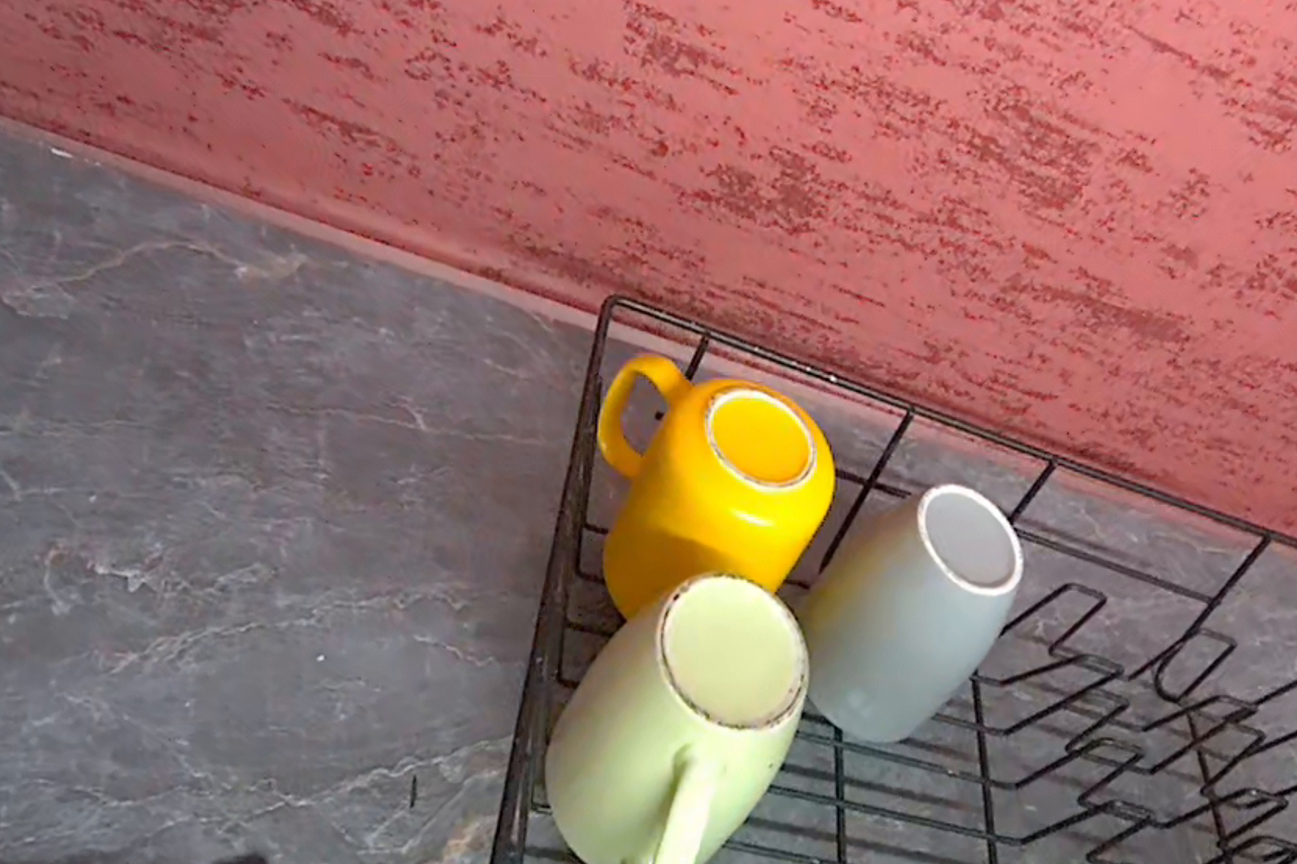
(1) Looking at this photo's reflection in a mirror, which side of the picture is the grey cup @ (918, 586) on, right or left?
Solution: left
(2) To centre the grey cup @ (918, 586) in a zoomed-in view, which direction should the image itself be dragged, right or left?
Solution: left
